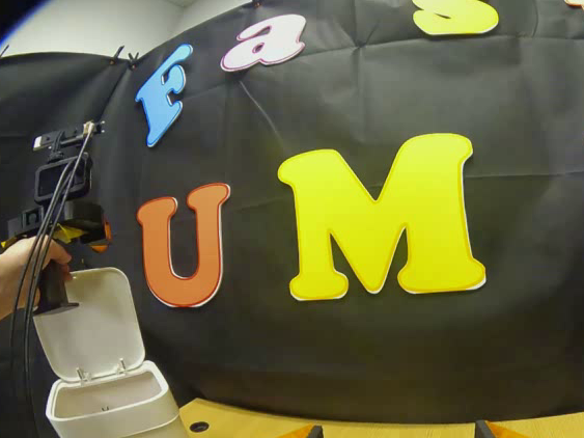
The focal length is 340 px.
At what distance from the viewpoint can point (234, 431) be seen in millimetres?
624

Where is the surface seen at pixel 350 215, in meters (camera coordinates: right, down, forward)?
(0.101, -0.007, 0.575)

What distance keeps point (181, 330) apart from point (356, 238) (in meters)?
0.506

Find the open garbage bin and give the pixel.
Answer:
[111, 417]

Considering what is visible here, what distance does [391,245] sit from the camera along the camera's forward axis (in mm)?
534

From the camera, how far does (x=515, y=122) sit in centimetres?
46.5

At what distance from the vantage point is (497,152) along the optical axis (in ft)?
1.548

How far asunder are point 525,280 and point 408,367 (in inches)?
11.06

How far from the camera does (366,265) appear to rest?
55.1 cm

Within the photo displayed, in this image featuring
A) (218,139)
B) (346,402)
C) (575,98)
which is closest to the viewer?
(575,98)

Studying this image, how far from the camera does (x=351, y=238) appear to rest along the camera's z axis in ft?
1.866

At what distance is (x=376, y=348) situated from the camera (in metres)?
0.540

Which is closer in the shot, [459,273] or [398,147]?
[459,273]

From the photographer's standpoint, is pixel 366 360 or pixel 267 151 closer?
pixel 366 360

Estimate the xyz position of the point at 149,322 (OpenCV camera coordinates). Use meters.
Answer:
(-0.405, 0.279, 0.805)

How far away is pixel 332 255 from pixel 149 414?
0.419 m

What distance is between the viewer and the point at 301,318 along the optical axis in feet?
1.991

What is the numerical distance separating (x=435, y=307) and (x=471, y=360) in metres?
0.137
